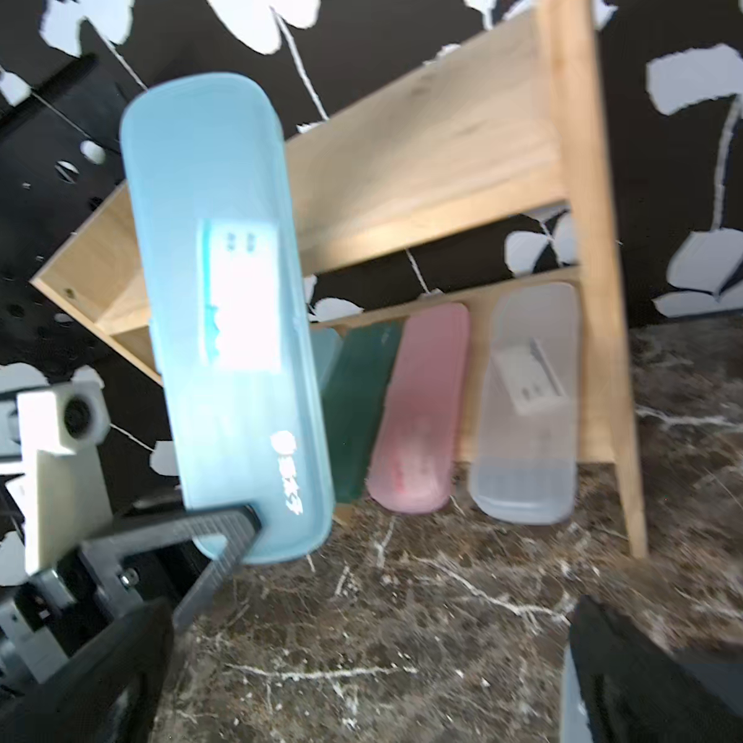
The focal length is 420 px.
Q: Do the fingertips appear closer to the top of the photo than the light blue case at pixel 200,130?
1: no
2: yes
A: 1
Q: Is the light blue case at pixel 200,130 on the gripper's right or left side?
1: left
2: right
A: 1
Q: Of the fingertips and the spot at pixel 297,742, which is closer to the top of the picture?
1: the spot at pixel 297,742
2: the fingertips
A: 2
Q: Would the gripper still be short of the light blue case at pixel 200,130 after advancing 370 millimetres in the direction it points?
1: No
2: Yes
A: 1
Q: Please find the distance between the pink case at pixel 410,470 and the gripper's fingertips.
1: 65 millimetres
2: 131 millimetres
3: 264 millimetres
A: 3
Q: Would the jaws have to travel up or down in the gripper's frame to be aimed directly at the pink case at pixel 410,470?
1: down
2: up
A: 1
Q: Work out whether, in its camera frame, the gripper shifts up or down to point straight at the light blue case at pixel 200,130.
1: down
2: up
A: 2
